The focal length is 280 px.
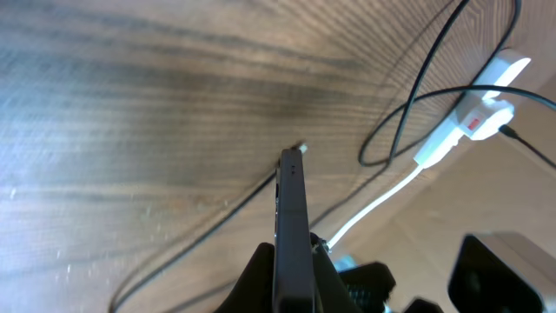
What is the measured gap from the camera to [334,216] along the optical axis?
0.480 meters

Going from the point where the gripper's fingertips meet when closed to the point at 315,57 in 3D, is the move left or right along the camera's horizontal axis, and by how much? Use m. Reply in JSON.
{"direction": "right", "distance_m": 0.024}

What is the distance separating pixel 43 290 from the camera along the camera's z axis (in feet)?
0.626

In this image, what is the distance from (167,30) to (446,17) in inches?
8.59

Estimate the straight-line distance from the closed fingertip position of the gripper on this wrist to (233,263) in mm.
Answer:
296

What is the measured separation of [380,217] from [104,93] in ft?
2.415

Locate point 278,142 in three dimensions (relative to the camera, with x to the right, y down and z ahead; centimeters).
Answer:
(0.0, -1.2, 21.8)

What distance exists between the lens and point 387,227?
0.890 m

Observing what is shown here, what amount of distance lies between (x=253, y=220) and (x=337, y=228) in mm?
299

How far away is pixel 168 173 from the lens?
0.578 ft

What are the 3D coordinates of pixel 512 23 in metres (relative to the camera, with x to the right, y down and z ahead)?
(0.252, -0.144, 0.302)

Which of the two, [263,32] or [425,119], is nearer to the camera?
[263,32]

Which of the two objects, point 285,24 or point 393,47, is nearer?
point 285,24

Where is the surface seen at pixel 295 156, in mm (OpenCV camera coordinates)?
(6, 0, 106)

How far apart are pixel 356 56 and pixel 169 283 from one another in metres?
0.285

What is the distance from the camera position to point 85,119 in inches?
4.81

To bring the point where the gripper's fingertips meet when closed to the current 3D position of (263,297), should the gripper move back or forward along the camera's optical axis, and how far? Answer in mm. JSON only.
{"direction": "back", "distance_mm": 37}

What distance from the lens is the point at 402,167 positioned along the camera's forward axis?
1.601ft

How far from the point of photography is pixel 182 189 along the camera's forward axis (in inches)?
7.67

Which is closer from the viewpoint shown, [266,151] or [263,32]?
[263,32]

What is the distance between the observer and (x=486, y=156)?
0.756 metres

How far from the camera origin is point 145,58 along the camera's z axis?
0.385ft

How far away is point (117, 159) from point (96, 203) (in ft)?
0.117

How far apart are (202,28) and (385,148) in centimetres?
30.0

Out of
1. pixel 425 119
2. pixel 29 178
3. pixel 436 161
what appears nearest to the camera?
pixel 29 178

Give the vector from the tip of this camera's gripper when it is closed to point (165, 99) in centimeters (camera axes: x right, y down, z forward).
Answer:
(-5.4, -6.2, 4.2)

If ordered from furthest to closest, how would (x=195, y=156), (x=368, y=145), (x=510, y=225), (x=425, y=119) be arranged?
(x=510, y=225)
(x=425, y=119)
(x=368, y=145)
(x=195, y=156)
